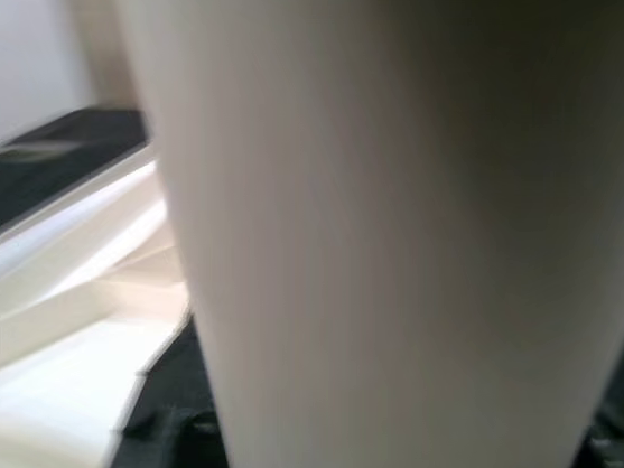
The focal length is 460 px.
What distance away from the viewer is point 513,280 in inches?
1.78

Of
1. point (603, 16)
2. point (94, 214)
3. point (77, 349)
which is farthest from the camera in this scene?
point (94, 214)

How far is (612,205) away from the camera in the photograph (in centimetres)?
4.3

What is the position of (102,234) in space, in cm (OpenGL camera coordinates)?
(-20.3, -0.1, -43.2)

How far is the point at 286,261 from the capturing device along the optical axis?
48 millimetres

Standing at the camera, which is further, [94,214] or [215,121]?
[94,214]

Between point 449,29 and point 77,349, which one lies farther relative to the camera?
point 77,349

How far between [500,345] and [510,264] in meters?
0.010

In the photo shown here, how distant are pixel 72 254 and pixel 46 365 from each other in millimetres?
133

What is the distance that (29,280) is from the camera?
364 mm

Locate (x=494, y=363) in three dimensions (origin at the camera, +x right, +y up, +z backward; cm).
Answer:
(2.0, -1.4, -5.1)

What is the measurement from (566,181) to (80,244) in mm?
443

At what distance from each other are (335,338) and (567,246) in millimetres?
26

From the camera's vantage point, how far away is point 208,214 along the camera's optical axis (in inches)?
1.98

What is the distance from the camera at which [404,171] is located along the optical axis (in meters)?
0.041

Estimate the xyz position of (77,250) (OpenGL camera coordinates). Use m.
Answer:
(-0.214, -0.015, -0.408)

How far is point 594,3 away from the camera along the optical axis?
0.112 ft

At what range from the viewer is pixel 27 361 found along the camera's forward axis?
0.971 feet

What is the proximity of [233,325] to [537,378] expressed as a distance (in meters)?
0.037

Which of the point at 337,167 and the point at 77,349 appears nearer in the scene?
the point at 337,167

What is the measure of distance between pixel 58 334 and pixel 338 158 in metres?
0.337

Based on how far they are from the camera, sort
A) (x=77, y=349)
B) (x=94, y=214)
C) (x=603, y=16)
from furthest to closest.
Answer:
(x=94, y=214)
(x=77, y=349)
(x=603, y=16)

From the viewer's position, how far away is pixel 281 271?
49 mm
